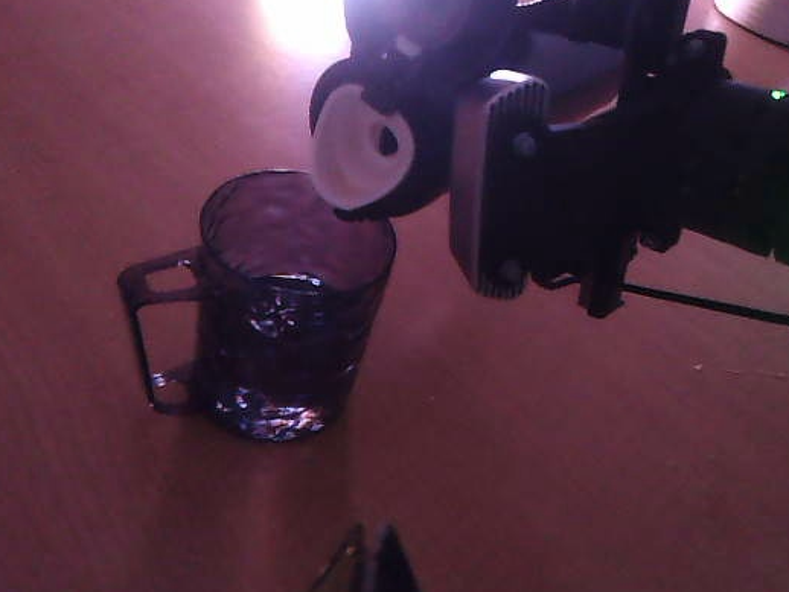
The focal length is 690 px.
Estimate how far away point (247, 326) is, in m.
0.25
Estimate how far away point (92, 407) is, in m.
0.29
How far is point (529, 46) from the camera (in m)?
0.27
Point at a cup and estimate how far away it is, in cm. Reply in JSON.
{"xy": [281, 367], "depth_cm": 26.6}
